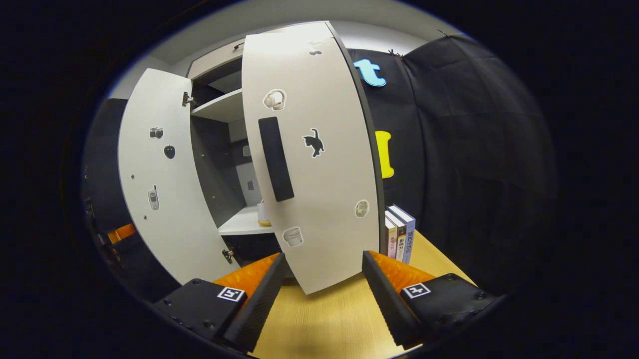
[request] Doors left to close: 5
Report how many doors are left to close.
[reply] 5 doors
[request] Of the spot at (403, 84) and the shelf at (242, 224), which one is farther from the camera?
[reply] The spot at (403, 84)
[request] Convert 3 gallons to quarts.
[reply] 12 quarts
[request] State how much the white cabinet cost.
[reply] I can't tell the cabinet's price from the photo.
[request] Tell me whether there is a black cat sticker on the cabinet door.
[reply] Yes, there is.
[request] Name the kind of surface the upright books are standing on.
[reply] A light wooden tabletop.
